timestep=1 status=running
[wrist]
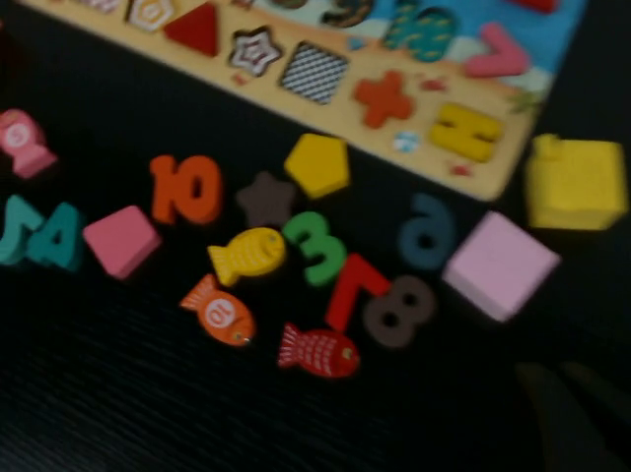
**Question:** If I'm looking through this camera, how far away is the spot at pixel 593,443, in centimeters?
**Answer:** It's 8 centimetres away.

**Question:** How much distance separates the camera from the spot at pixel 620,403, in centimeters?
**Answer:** 9 centimetres or so.

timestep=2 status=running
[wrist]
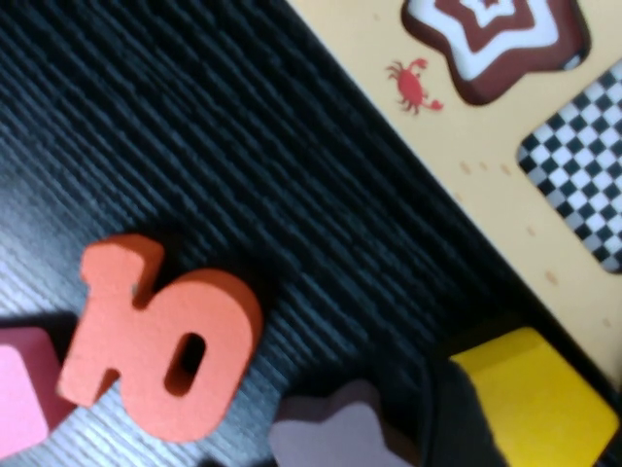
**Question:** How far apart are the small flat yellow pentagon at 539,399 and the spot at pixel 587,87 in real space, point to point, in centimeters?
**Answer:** Roughly 5 centimetres.

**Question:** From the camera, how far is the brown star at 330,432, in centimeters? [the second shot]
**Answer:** That's 11 centimetres.

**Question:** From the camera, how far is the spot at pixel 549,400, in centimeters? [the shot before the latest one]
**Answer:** The spot at pixel 549,400 sits about 10 centimetres away.

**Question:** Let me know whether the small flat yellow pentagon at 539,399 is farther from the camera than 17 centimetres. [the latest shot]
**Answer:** Nope.

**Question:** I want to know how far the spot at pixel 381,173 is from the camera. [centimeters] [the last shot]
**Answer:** I'd say 11 centimetres.

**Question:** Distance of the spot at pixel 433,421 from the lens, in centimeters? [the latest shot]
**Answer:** 9 centimetres.

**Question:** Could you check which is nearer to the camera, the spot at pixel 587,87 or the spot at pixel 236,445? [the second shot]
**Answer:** The spot at pixel 587,87 sits closer.

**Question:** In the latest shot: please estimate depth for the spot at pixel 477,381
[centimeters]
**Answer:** Around 10 centimetres.

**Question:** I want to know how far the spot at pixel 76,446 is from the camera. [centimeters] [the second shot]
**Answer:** It's 12 centimetres away.

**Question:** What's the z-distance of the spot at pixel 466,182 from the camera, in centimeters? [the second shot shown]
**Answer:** Roughly 10 centimetres.

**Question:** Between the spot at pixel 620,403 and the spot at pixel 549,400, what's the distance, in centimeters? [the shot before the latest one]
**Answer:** 1 centimetre

